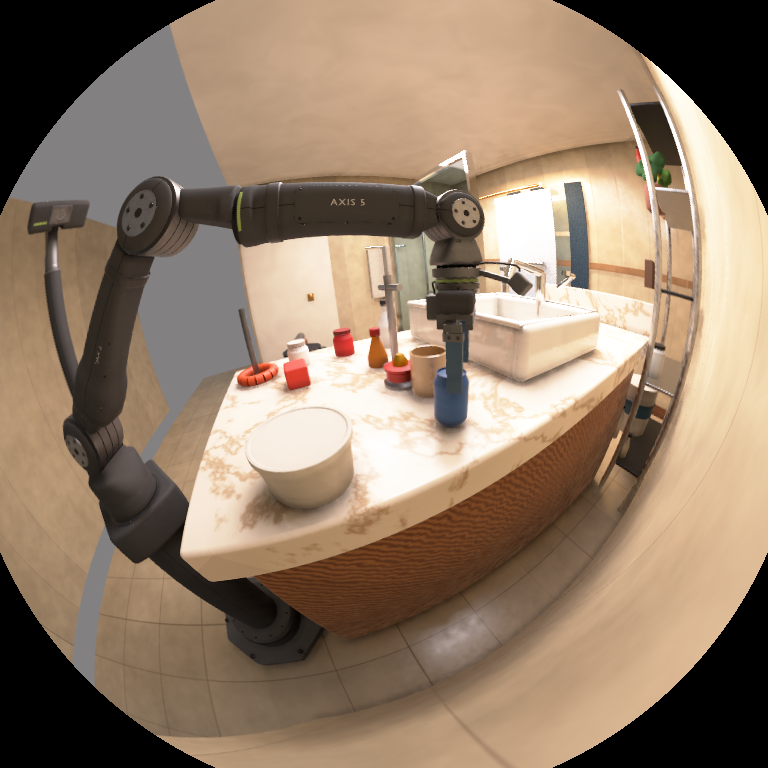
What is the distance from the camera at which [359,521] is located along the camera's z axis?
267mm

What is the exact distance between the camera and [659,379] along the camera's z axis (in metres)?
0.70

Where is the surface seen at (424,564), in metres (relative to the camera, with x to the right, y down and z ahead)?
(0.097, 0.433, 0.495)

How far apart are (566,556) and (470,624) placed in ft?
1.83

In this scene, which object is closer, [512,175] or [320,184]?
[320,184]

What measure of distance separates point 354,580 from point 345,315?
3.19 meters

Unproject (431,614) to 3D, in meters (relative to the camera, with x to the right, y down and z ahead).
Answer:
(0.191, 0.928, 0.705)

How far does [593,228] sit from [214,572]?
10.655 feet

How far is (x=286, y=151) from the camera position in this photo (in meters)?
1.60

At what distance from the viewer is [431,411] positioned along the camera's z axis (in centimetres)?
45.0

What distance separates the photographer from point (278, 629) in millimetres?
558

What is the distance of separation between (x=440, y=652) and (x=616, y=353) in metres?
1.26

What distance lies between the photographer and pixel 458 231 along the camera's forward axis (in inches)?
10.38

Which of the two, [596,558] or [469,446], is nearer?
[469,446]

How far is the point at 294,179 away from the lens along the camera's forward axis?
231.7cm

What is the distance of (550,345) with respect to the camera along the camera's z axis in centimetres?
49.9

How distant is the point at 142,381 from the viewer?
212.3cm

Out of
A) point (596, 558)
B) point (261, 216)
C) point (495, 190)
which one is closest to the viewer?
point (261, 216)

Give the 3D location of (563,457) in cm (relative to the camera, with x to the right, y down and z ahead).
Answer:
(55.5, 22.7, 62.2)

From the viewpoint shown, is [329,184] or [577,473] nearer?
[329,184]

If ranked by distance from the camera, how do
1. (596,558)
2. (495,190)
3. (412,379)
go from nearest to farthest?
(412,379) < (596,558) < (495,190)

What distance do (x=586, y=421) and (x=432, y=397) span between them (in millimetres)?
576

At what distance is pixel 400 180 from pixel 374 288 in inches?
68.44
